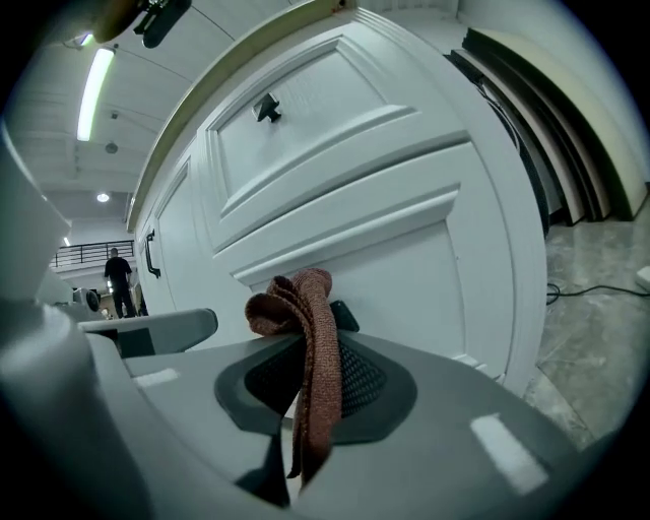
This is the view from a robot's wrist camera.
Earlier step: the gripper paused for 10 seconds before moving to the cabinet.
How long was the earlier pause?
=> The gripper paused for 10 seconds.
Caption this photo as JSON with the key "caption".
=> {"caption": "A gripper holding a brown cloth beside a white cabinet"}
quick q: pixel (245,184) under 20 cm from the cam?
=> yes
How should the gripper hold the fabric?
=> Firmly, without letting it snag.
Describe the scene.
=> A grey gripper holds a piece of textured fabric in front of a white cabinet with dark handles. Several panels or boards lean against the wall on the right, and a dark cable lies on the floor. In the background on the left, a person in dark clothes stands beneath bright ceiling lights.
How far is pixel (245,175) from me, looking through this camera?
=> 15.3 cm
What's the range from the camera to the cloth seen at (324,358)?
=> 7.9 cm
